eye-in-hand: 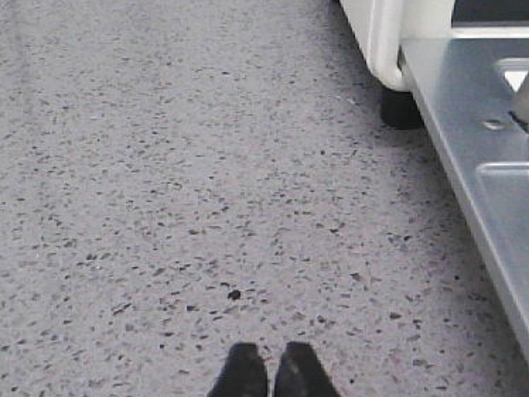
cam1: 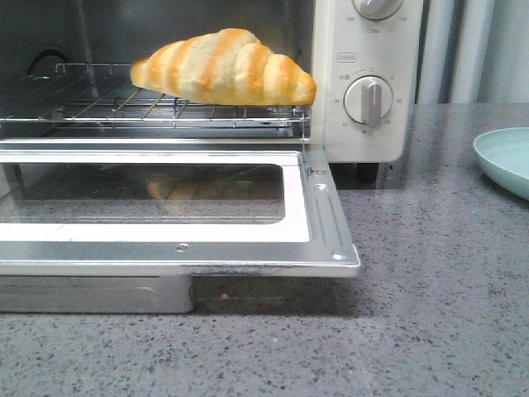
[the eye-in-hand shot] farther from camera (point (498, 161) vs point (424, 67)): point (424, 67)
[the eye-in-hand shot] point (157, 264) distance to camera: 21.1 centimeters
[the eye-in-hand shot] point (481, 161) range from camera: 18.5 centimeters
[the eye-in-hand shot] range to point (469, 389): 17.2 centimeters
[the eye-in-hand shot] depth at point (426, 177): 24.8 centimeters
